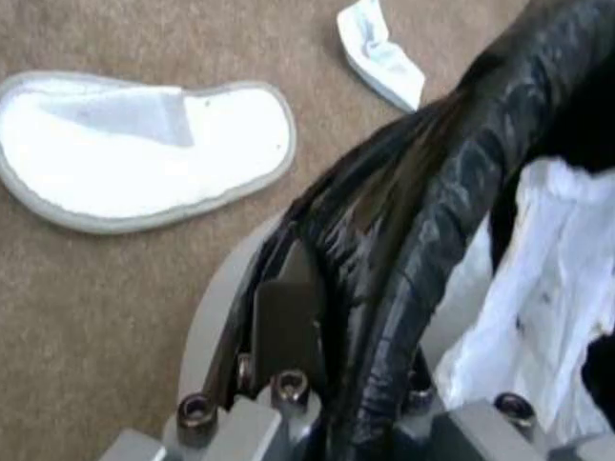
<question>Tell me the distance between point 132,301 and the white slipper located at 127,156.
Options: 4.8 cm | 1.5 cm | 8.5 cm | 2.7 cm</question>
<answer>8.5 cm</answer>
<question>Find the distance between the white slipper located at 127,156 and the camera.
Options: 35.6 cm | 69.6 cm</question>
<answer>35.6 cm</answer>
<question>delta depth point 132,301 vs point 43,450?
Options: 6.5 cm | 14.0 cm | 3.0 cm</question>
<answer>6.5 cm</answer>
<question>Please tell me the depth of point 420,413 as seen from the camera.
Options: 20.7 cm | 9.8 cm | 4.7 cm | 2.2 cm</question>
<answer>9.8 cm</answer>
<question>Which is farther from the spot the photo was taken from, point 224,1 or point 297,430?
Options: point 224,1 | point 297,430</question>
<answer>point 224,1</answer>
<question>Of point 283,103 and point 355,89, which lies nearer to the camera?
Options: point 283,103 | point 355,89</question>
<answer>point 283,103</answer>
